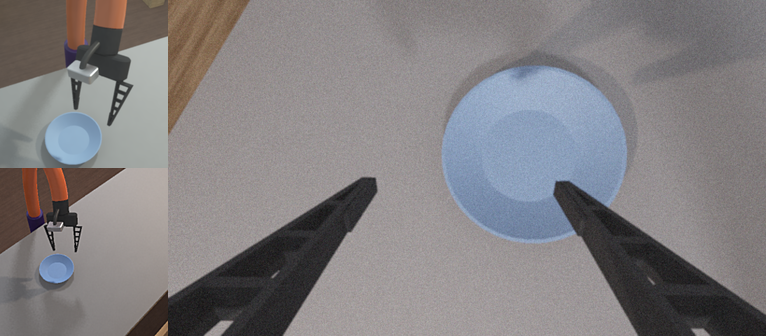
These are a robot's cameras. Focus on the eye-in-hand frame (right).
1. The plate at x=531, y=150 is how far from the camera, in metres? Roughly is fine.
It's about 0.25 metres away.
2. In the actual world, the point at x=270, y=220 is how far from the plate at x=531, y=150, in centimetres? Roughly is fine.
About 31 centimetres apart.
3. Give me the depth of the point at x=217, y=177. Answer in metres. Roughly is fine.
0.32 metres.
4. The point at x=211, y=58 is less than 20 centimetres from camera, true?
No
